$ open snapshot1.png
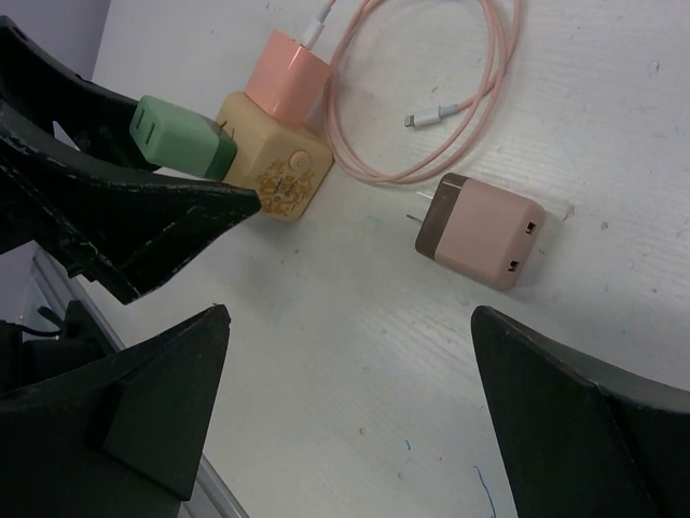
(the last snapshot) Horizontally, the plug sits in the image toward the right.
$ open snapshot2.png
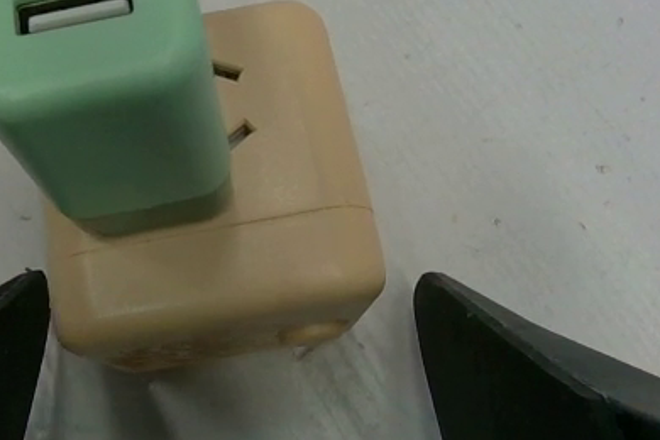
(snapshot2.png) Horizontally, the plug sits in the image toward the left.
